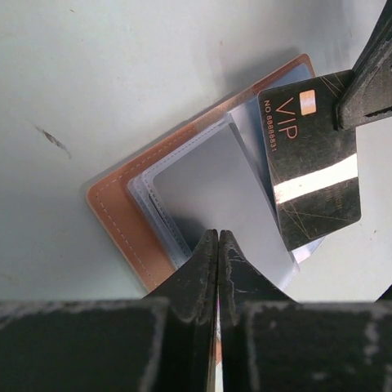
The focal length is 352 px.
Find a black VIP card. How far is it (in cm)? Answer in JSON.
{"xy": [311, 164], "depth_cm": 18.2}
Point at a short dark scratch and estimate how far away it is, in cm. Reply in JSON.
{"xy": [53, 140], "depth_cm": 12.3}
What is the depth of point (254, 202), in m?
0.173
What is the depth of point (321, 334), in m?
0.032
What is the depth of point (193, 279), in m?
0.092
